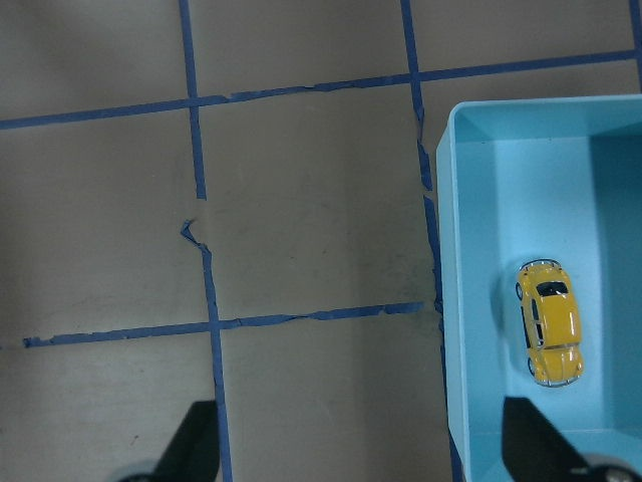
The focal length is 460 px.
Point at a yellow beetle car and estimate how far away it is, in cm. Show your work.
Pixel: (545, 290)
Edges: (540, 259), (561, 385)
Apparent size = √((561 - 540)² + (385 - 259)²) = 128 px
True size ≈ 12.3 cm
Distance = focal length × true size / apparent size = 460 × 12.3 / 128 = 44.2 cm
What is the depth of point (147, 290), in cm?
49.4
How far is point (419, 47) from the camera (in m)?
0.484
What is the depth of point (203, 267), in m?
0.491
